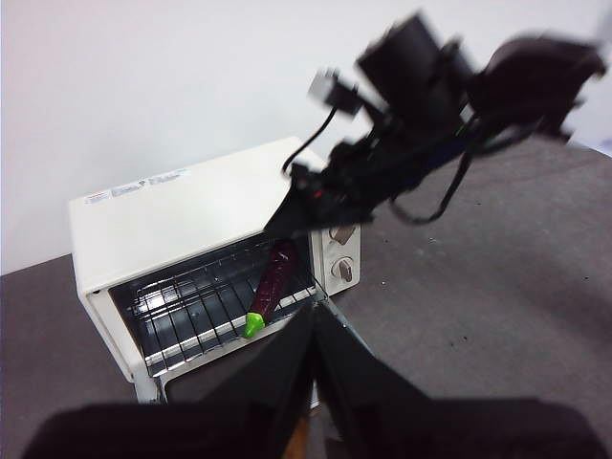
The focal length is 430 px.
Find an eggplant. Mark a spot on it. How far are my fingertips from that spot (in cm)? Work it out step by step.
Where the fingertips would meet: pixel (316, 334), depth: about 12.3 cm
Eggplant: pixel (273, 288), depth: about 59.3 cm
Forward = object depth - fingertip depth = 59.3 - 12.3 = 47.0 cm
Right of the fingertips: about -5.6 cm
Down from the fingertips: about 5.0 cm
Total distance = sqrt(forward^2 + right^2 + down^2) = sqrt(47.0^2 + (-5.6)^2 + 5.0^2) = 47.6 cm
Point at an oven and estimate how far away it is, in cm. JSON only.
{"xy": [163, 211], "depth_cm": 57.2}
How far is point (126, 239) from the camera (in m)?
0.531
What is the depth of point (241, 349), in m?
0.633
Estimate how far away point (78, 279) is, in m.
0.483
